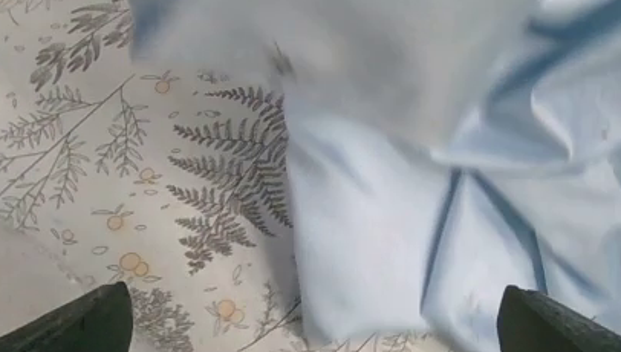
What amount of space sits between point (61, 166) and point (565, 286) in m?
0.293

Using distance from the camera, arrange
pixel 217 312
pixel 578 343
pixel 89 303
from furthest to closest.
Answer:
pixel 217 312
pixel 89 303
pixel 578 343

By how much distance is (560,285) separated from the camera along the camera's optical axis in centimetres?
36.0

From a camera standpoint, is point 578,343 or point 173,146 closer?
point 578,343

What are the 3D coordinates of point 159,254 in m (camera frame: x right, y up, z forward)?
(-0.086, -0.045, 0.375)

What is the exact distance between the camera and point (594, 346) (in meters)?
0.102

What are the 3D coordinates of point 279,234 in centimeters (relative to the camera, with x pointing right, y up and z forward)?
(-1.8, -3.5, 39.0)

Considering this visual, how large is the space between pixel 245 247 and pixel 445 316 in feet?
0.398

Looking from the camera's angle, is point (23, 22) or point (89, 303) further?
point (23, 22)

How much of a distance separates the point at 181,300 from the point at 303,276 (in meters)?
0.080

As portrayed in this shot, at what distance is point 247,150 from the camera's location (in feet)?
1.320

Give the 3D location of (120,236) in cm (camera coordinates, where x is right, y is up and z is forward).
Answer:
(-10.8, -3.5, 37.4)

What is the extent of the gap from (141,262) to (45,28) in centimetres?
15.4

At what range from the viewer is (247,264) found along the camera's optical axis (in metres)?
0.382

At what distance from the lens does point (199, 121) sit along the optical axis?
40.3 cm

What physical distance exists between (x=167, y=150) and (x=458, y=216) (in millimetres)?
174

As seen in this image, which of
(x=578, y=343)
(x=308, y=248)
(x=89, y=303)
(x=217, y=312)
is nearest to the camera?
(x=578, y=343)

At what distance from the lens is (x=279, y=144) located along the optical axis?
40.8 cm

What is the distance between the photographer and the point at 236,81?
1.360ft

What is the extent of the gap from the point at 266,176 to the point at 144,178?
0.236 feet

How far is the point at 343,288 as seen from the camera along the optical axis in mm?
333

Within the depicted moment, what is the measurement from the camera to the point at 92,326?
0.125 metres

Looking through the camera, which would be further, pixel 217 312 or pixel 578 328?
pixel 217 312
